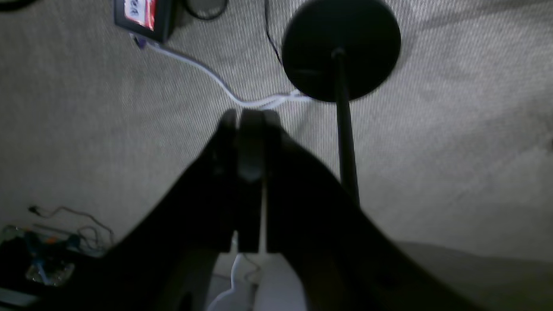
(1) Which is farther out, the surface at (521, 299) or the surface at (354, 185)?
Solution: the surface at (521, 299)
